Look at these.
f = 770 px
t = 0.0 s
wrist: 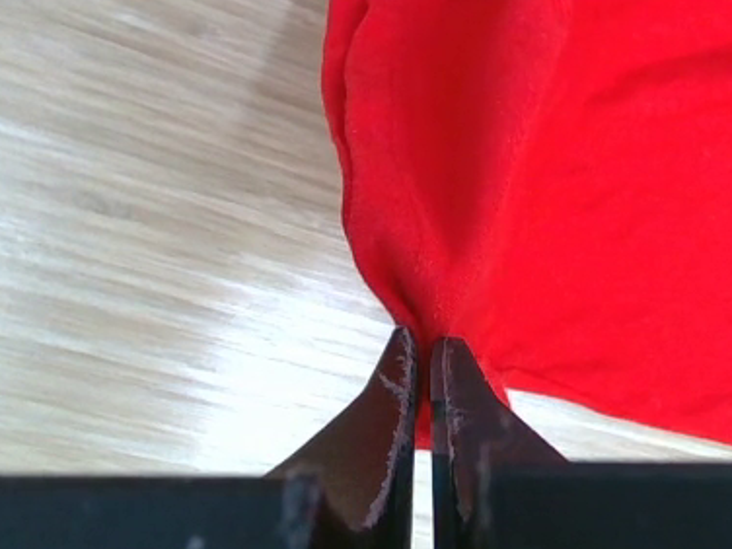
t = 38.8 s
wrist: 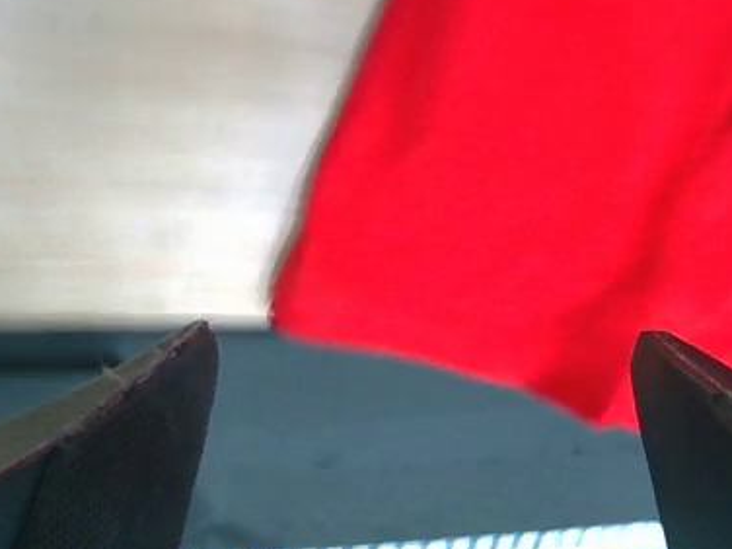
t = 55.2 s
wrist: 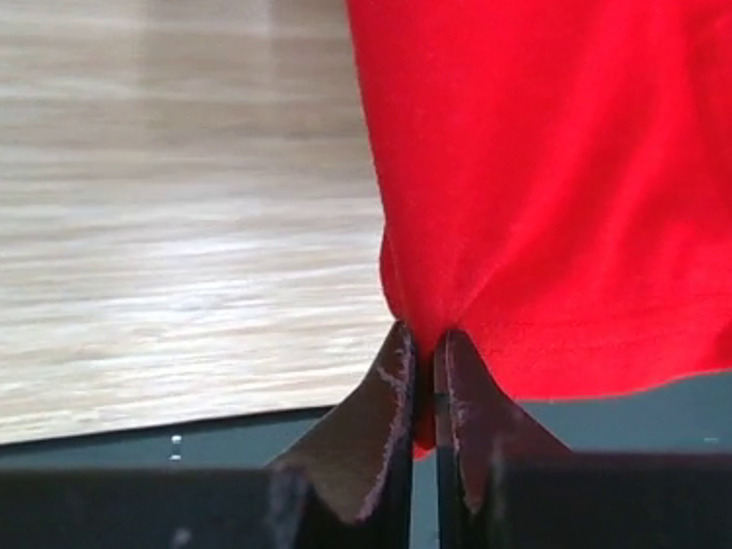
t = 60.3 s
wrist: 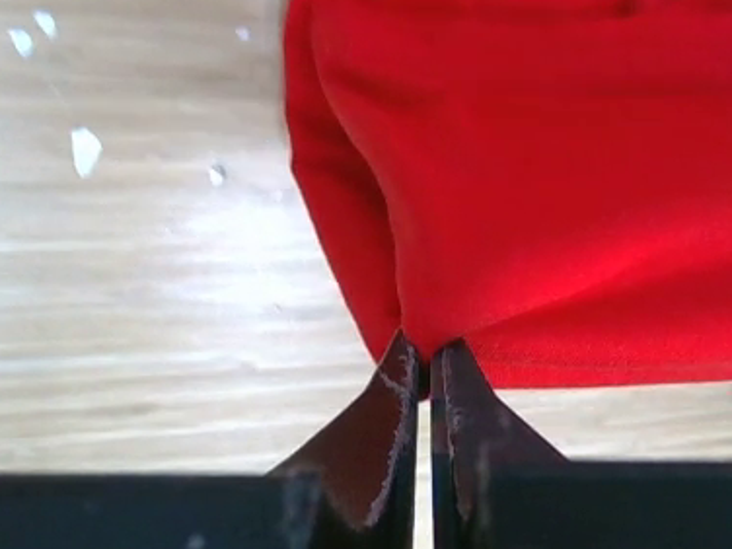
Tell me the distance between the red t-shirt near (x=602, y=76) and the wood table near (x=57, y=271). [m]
0.225
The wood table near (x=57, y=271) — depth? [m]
0.301
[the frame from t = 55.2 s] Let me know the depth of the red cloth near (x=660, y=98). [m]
0.234
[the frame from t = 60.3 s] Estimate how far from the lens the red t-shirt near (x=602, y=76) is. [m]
0.297
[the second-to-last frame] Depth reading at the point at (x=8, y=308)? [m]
0.216
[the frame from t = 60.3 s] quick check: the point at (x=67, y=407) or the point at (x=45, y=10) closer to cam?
point at (x=45, y=10)
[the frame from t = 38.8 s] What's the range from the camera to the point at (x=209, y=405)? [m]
0.150
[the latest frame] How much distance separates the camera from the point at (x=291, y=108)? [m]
0.291
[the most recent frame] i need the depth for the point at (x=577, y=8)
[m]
0.297
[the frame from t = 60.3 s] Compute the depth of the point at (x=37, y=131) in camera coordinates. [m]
0.282
